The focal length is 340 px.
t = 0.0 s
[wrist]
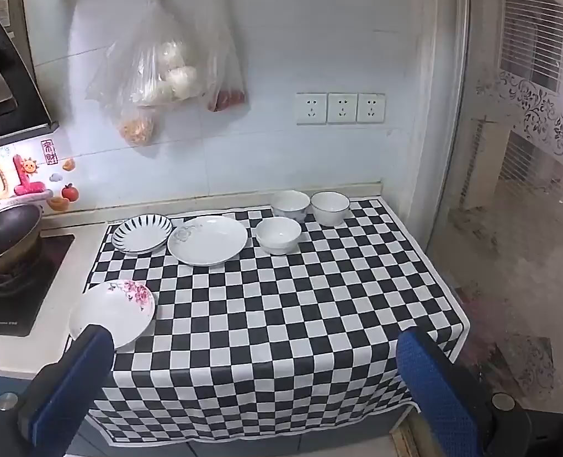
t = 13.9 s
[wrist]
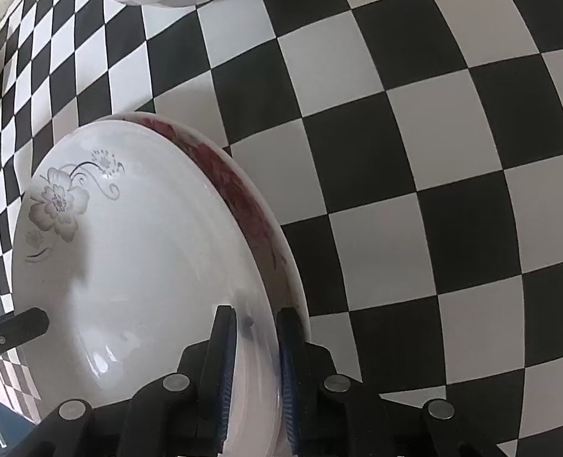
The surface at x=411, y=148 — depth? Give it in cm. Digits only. 13.9
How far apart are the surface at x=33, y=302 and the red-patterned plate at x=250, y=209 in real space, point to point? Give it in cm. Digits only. 19.2
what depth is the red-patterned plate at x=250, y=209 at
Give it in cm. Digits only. 11.3
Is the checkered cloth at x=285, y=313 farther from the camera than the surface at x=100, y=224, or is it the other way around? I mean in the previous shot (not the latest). surface at x=100, y=224
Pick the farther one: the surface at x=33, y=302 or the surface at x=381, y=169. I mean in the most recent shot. surface at x=33, y=302
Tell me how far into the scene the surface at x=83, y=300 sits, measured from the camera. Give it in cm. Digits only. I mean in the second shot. 18.7
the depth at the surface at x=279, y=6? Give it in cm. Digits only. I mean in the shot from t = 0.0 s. 72.2
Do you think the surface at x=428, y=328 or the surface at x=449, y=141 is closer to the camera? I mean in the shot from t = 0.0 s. surface at x=428, y=328
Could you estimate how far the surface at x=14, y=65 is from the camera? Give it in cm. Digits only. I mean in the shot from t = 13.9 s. 26.5
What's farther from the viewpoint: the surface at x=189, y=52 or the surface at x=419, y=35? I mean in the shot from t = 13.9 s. surface at x=189, y=52
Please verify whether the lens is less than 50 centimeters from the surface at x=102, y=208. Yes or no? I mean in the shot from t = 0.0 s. No.
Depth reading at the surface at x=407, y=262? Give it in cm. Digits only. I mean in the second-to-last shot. 82.6
